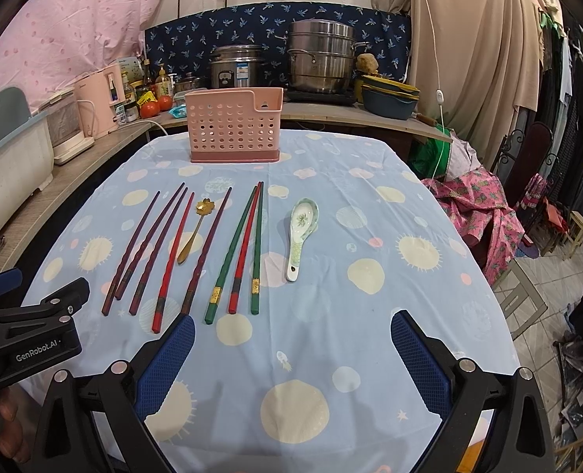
Input: What is the distance between the white ceramic spoon at (302, 235) and the blue cloth-covered table at (410, 219), measured point to point in inches?
Output: The distance is about 6.9 in.
Input: What is the distance between the pink perforated utensil holder at (235, 127) and the gold flower spoon at (192, 235), measured point to point in inches?
Output: The distance is about 9.3 in.
Input: What is the distance between pixel (492, 308) and pixel (350, 317), measured point to point in inches?
Output: The distance is about 8.0 in.
Input: What is the distance between pixel (463, 210) and pixel (443, 372), measured point to point in inches?
Output: The distance is about 38.8 in.
